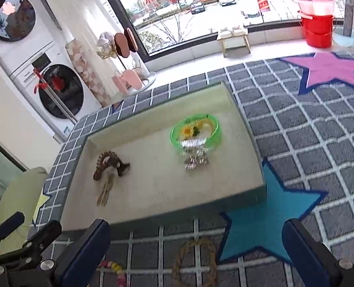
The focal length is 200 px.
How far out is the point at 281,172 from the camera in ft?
0.69

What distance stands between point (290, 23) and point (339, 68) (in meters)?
1.70

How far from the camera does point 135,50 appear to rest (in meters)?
1.72

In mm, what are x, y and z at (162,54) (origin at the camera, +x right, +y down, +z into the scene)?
(-167, -923, 1968)

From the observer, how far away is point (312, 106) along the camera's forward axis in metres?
0.25

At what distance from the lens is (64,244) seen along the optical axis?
266 millimetres

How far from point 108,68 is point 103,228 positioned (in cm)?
202.3

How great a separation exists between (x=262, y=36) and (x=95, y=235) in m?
2.05

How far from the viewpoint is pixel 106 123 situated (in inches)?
18.51

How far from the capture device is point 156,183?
0.888 ft

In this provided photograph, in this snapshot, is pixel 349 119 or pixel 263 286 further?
pixel 349 119

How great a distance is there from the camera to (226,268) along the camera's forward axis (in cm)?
16.4

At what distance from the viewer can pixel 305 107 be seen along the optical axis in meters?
0.25

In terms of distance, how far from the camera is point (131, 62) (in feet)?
6.20

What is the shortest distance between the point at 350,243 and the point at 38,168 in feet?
2.84

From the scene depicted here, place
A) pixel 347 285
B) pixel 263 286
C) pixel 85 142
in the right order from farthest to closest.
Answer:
pixel 85 142 > pixel 263 286 > pixel 347 285

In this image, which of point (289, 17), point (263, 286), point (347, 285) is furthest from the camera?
point (289, 17)

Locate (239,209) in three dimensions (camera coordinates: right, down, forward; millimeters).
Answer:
(66, 70, 201)

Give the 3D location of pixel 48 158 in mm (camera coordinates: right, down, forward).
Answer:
(-755, 70, 1023)

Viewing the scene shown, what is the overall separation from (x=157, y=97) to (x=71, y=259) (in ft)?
1.32

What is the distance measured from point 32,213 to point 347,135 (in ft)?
2.66

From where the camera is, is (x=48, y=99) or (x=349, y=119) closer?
(x=349, y=119)

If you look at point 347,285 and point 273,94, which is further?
point 273,94
